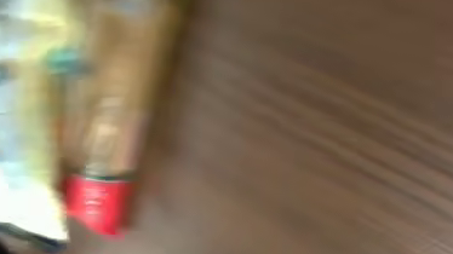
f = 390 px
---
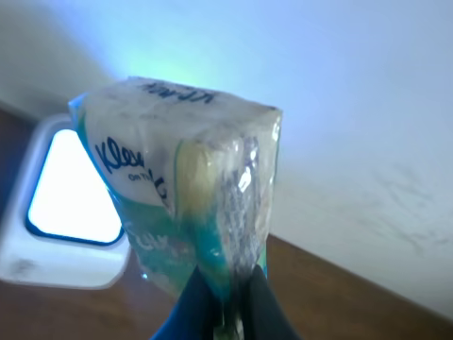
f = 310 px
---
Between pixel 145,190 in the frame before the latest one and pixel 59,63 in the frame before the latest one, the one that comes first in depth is pixel 59,63 in the frame before the latest one.
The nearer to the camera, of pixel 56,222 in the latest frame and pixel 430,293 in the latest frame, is pixel 56,222 in the latest frame.
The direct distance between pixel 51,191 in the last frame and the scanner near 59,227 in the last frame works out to twenty-seven millimetres.
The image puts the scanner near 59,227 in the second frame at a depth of two hundred twenty-six millimetres.
